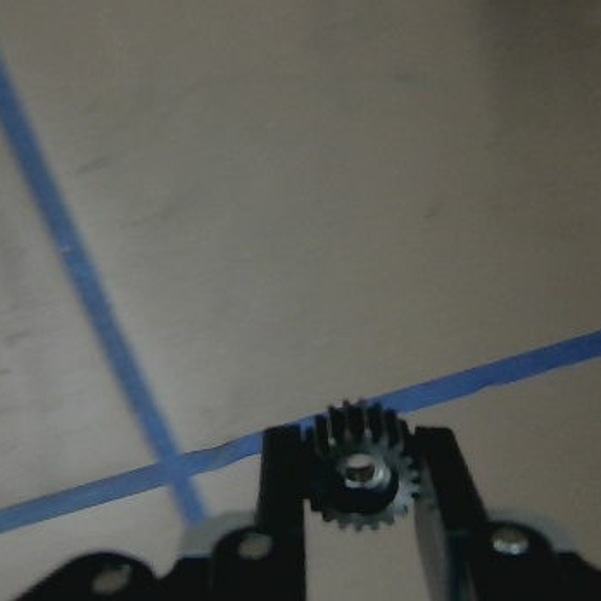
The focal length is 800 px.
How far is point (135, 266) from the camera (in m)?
0.288
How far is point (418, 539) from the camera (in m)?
0.114
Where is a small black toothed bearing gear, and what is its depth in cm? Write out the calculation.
Pixel: (361, 456)
Edge pixels: (359, 402), (366, 526)
Size in the image = sqrt((366 - 359)^2 + (526 - 402)^2) = 124 px
Real size ≈ 2.2 cm
Distance = focal length * real size / size in the image = 800 * 2.2 / 124 = 14.2 cm
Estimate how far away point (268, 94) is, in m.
0.272
